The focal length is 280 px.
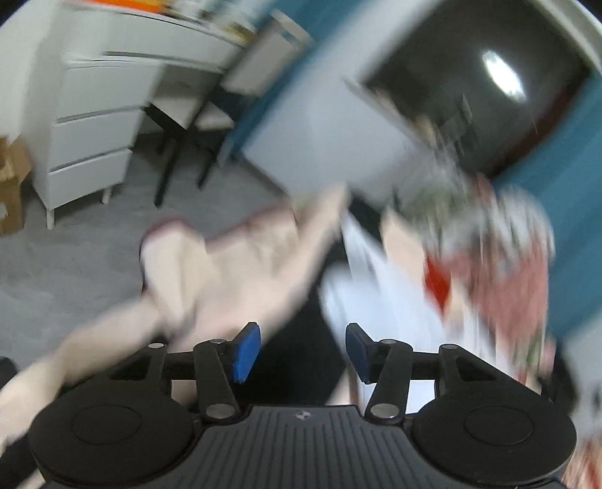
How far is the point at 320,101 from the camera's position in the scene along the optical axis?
143.2 cm

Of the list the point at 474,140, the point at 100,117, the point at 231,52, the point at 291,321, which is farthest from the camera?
the point at 474,140

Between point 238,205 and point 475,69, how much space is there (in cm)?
162.7

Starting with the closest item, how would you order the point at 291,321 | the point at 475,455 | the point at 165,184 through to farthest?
1. the point at 475,455
2. the point at 291,321
3. the point at 165,184

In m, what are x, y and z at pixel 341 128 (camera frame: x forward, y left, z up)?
(1.467, -0.211, 0.765)

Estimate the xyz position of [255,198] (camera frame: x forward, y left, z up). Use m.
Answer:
(1.587, 0.286, 0.367)

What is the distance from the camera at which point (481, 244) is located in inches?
39.17

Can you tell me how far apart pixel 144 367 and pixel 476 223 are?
3.984ft

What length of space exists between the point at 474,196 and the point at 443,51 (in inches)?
36.53

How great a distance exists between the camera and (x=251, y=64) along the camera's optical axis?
838 mm

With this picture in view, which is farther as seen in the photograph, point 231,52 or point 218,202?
point 218,202

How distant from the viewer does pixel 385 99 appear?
138.2 cm

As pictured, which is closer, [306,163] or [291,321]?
[291,321]

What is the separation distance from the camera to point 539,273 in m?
0.91

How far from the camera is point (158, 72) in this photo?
0.68m

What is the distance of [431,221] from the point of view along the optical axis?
1.18 meters

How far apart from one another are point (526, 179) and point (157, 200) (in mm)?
1894

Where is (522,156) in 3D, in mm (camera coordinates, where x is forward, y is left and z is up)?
(1234, -1334, 643)

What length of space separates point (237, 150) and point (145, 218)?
0.88 metres

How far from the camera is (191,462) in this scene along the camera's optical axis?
0.04 m

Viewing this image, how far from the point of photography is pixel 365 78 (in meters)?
1.31

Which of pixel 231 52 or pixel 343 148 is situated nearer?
pixel 231 52

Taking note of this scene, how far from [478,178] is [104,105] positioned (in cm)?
185.9
